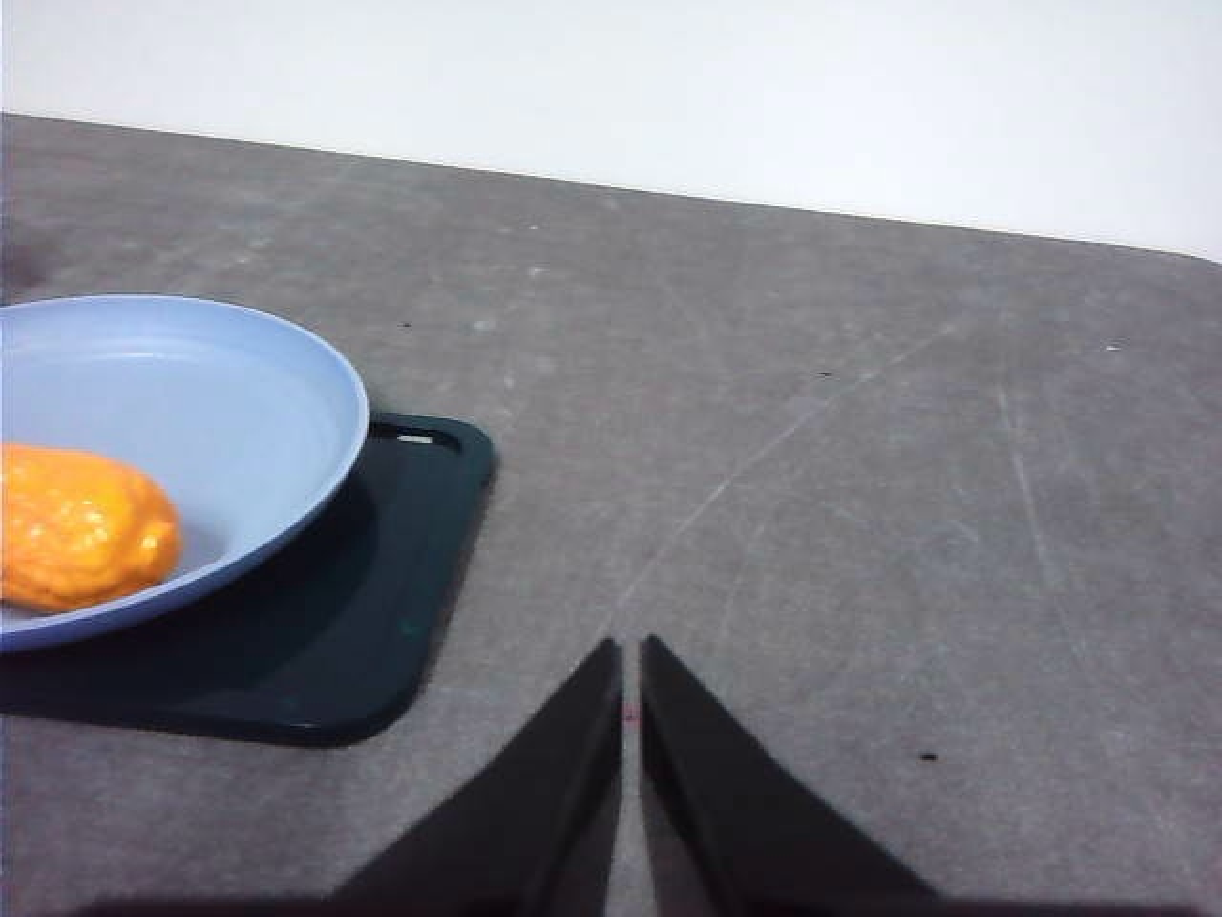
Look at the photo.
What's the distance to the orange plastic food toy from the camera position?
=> Roughly 238 mm
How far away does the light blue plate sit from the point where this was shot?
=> Roughly 351 mm
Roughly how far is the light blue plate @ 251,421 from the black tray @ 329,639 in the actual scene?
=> Roughly 128 mm
